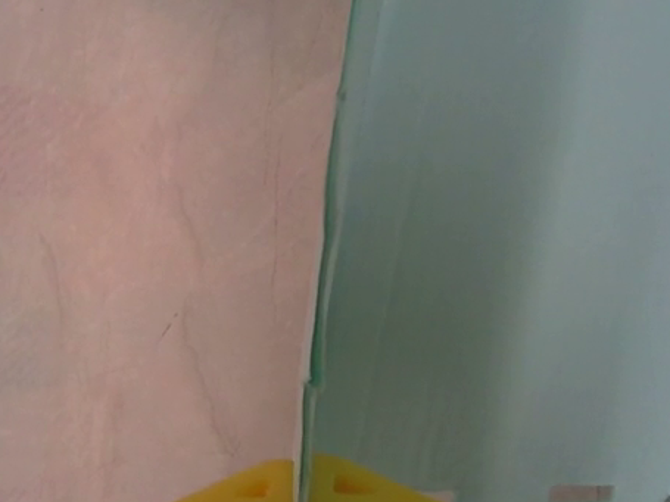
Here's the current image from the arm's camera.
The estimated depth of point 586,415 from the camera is 14.8cm.
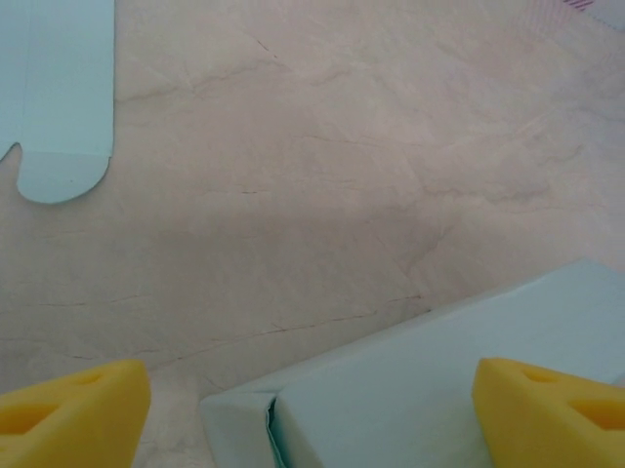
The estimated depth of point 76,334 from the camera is 16.5cm.
